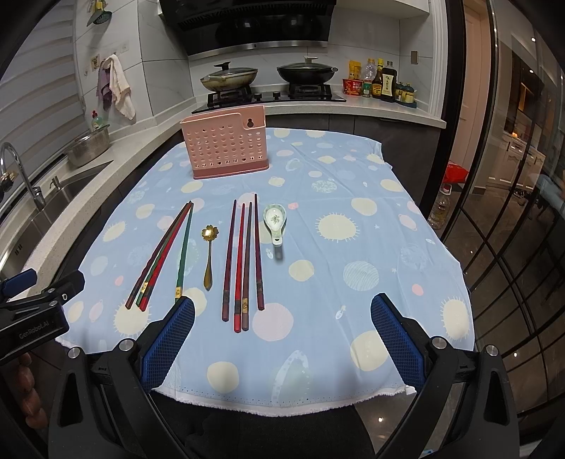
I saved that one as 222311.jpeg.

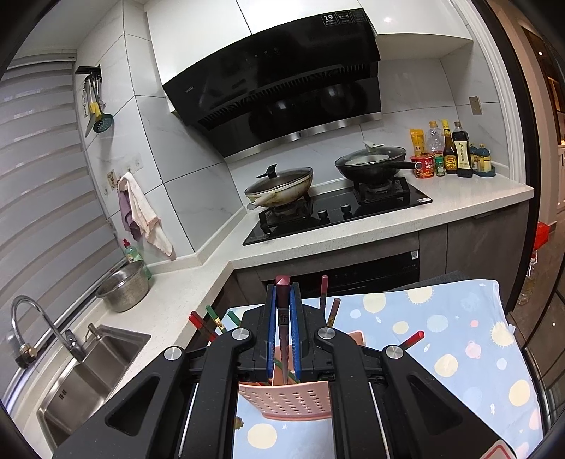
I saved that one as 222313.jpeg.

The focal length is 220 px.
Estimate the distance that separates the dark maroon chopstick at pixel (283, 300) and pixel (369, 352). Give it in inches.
2.1
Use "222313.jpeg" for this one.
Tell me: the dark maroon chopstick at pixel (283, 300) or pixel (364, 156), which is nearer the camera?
dark maroon chopstick at pixel (283, 300)
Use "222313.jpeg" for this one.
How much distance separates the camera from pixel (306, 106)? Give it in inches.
35.3
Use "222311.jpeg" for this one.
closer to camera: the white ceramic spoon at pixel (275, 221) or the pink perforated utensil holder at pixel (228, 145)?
white ceramic spoon
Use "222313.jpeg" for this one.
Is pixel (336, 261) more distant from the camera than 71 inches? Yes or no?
no
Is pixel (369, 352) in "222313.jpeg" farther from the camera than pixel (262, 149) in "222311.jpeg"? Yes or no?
no
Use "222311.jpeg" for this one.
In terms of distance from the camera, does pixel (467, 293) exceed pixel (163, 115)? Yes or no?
no
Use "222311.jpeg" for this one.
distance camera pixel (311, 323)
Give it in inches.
9.0
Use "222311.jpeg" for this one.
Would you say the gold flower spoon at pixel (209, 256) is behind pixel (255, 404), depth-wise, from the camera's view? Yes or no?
yes
